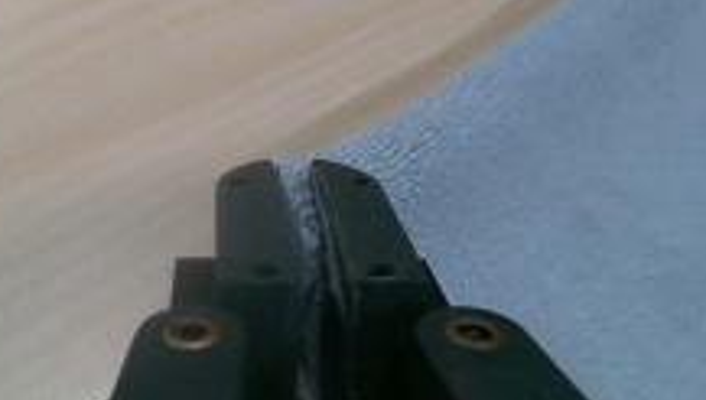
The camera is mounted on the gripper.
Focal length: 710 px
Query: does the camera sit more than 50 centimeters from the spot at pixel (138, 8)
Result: No
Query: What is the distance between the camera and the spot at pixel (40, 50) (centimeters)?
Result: About 19.2 centimeters
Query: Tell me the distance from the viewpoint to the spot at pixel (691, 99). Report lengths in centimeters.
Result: About 31.4 centimeters
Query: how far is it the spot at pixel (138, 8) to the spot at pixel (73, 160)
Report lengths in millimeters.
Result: About 70 millimeters
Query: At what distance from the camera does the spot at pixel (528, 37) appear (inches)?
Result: About 11.0 inches
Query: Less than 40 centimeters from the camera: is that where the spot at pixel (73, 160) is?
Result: Yes
